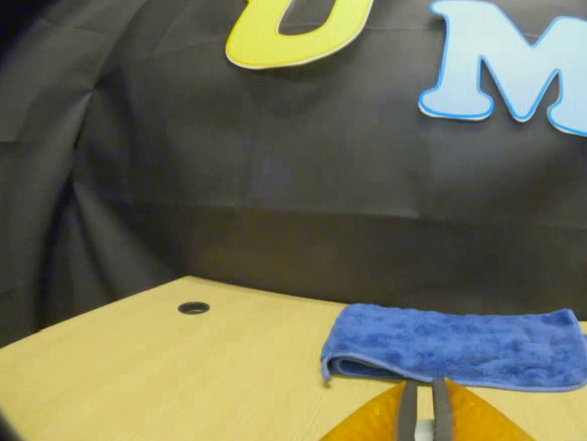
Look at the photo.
**What's the camera's distance to the point at (487, 310) (cm)? Just the number.**
50.3

**What's the as-the-crow-flies distance from the point at (386, 150) to the point at (487, 310) (cm)? Just the number.**
39.2

**distance the point at (203, 185) and the point at (461, 371)
(Unit: cm) Just the number.**
61.7

**Compare the depth of the point at (284, 259) and the point at (550, 408); which is closer to the camera?**
point at (550, 408)

**depth from camera for the point at (461, 371)
(Unit: cm) Just the number.**
32.0

**Give the depth of the point at (203, 185) relative to the camera. (Unit: cm) Just the number.**
69.0

